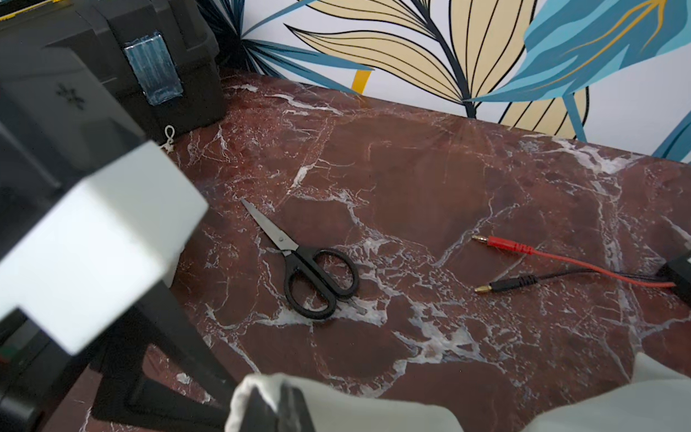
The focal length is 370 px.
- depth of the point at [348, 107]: 51.5 cm
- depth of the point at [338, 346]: 31.7 cm
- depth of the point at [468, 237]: 37.8 cm
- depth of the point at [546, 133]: 47.4 cm
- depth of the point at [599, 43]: 39.5 cm
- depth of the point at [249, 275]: 36.0 cm
